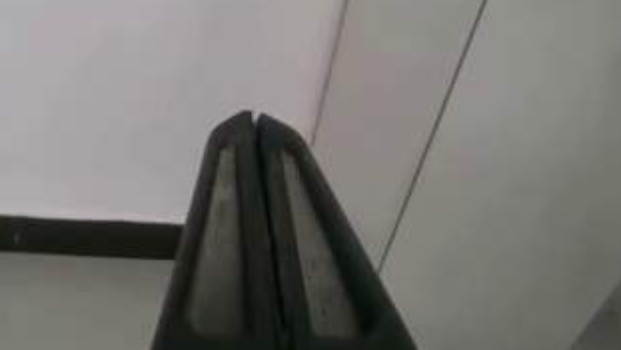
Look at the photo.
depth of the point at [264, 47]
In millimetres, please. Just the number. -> 651
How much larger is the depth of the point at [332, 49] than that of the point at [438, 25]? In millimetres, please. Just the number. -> 221
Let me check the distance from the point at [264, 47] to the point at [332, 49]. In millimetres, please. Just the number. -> 69
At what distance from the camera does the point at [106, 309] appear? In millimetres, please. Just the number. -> 735
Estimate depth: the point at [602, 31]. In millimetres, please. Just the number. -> 425
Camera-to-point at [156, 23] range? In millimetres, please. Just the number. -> 615
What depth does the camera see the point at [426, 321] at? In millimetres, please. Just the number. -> 602
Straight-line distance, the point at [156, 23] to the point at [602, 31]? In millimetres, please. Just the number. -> 382
